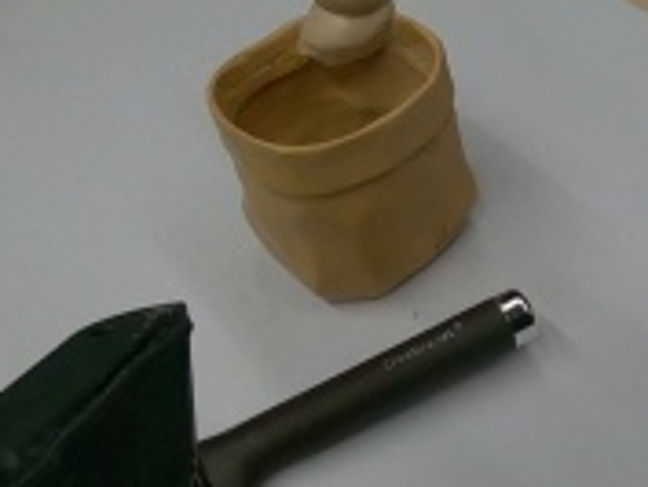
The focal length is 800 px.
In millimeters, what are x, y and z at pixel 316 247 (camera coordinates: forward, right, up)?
(268, -2, -1)

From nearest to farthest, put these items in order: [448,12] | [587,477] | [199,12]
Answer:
[587,477] → [448,12] → [199,12]

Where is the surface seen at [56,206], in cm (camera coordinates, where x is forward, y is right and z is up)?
(35.5, -11.0, 1.5)

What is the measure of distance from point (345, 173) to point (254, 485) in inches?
4.00

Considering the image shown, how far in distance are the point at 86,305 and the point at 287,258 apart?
0.08m

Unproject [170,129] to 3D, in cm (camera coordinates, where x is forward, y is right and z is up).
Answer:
(37.6, -6.7, 5.1)

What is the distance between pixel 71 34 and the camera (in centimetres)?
44.2

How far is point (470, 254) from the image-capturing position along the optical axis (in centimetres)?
30.0

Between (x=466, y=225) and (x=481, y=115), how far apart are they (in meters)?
0.07

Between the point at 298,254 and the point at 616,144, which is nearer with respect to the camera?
the point at 298,254

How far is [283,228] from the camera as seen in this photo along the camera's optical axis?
27.1 centimetres

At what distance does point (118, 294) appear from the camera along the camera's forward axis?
0.32 metres

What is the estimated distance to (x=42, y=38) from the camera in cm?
44.3

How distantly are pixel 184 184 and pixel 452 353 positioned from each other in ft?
0.49

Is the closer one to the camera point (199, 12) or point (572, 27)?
point (572, 27)

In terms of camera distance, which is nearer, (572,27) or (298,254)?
(298,254)

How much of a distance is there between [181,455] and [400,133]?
0.564 feet

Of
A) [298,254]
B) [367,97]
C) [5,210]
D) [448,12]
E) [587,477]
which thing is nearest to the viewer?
[587,477]

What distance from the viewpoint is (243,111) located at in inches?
10.93

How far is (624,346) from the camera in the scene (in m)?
0.26

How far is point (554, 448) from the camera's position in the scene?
0.24 meters

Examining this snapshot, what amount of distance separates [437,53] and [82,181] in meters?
0.18

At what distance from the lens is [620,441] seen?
0.784ft
